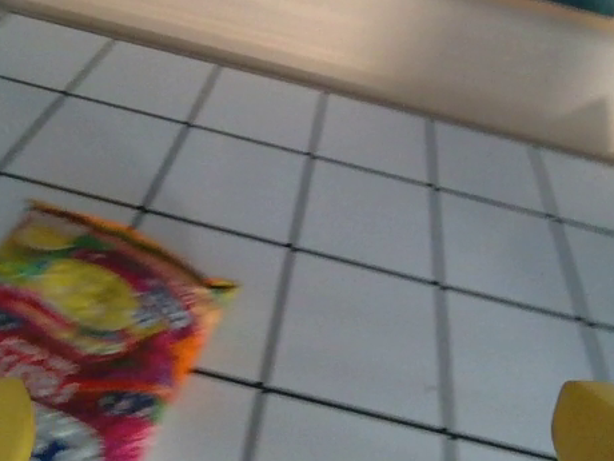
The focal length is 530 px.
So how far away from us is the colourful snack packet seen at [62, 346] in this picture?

Approximately 23.8 cm.

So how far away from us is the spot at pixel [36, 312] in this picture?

Approximately 24.4 cm.

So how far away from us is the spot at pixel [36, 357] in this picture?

Approximately 23.1 cm.

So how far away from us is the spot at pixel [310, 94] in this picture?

Approximately 47.8 cm.

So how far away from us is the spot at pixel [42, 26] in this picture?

Approximately 46.6 cm.

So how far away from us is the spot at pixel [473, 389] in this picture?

Approximately 30.2 cm.

